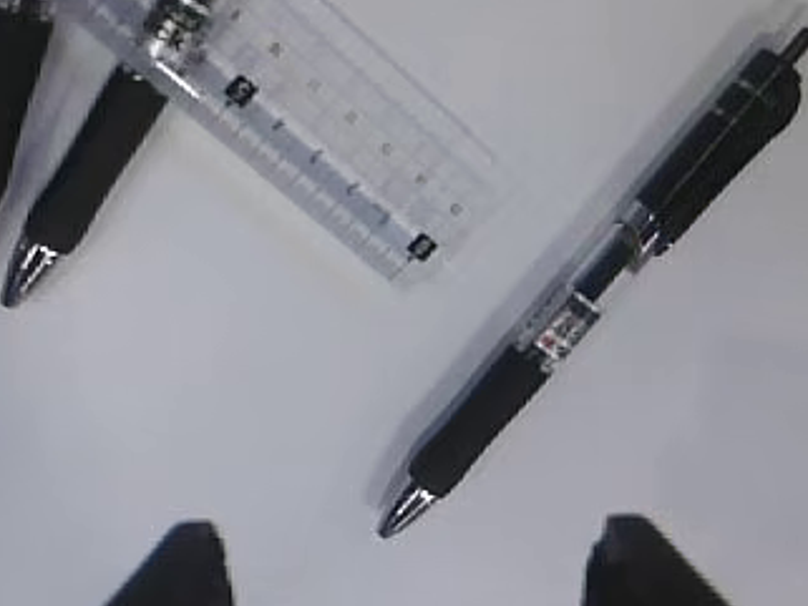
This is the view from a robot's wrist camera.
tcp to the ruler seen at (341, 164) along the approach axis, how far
14.8 cm
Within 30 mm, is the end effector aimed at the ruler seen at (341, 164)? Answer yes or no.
yes
